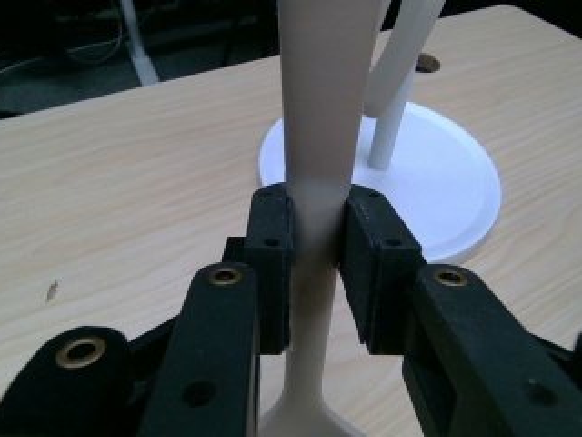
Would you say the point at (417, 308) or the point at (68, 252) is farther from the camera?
point at (68, 252)

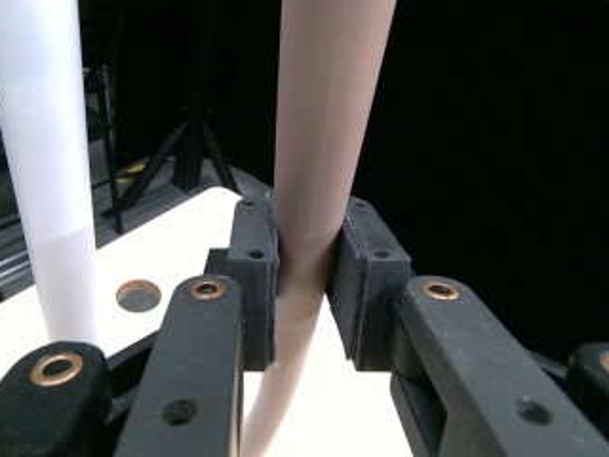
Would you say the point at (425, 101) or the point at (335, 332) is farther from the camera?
point at (425, 101)

